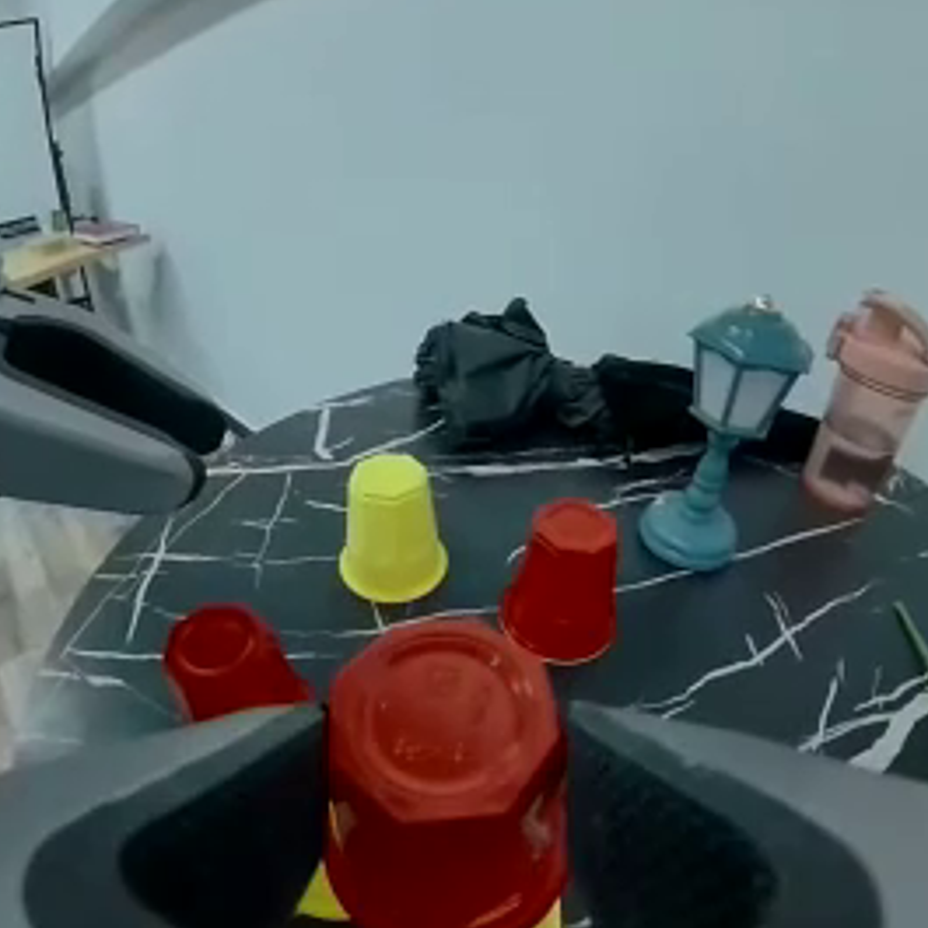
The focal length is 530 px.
How far is the pink bottle near 887,351 from the small teal lamp near 754,351? Answer in cm.
Answer:
20.1 cm
How long is the yellow cup near 390,558 please? Answer in cm.
Answer:
9.7 cm
The yellow cup near 390,558 width? Answer in cm.
Answer:
5.5 cm
What's the camera depth reading for the yellow cup near 390,558? Answer in cm.
Answer:
32.7 cm
